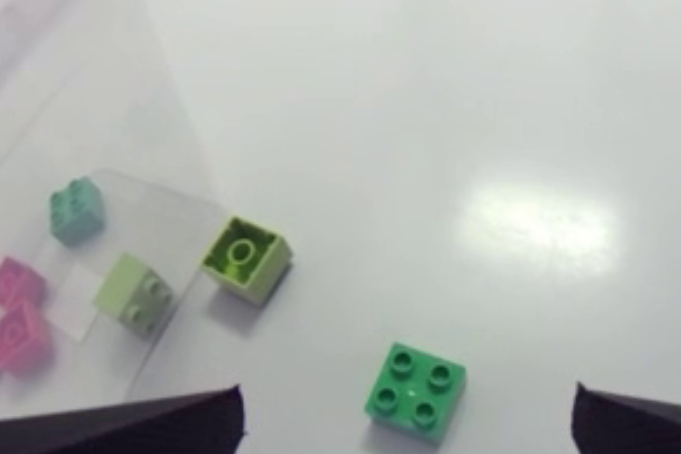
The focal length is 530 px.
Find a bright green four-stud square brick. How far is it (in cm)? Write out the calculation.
Location: (415, 391)
Endpoints: (377, 375), (454, 409)
Size in the image = √((454 - 377)² + (409 - 375)²) = 84 px
True size ≈ 3.4 cm
Distance from the camera = focal length · true size / size in the image = 530 · 3.4 / 84 = 21.5 cm
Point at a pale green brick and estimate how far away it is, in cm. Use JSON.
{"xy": [132, 298], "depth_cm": 22.3}
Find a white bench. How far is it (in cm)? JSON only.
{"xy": [618, 118], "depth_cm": 28.1}
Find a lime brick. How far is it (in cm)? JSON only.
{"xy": [242, 253], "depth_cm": 25.0}
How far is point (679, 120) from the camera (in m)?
0.276
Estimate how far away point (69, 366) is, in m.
0.190
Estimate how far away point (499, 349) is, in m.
0.228
